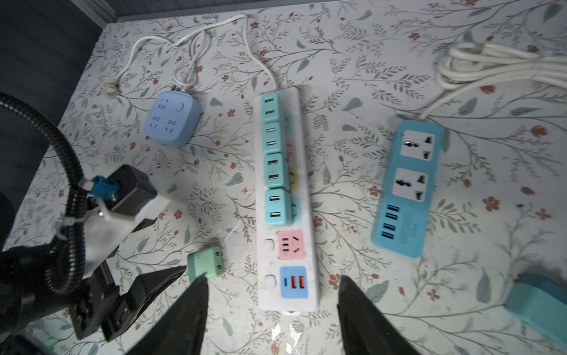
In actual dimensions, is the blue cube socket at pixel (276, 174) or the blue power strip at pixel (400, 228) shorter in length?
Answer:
The blue cube socket.
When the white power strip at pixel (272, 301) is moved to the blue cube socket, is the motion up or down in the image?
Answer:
Up.
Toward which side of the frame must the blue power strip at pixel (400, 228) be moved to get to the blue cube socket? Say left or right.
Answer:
Left.
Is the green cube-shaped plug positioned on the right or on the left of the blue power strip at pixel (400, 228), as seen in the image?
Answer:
Left.
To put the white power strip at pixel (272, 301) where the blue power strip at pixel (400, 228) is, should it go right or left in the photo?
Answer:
Right.
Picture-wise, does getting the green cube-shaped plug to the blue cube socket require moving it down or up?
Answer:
Up.
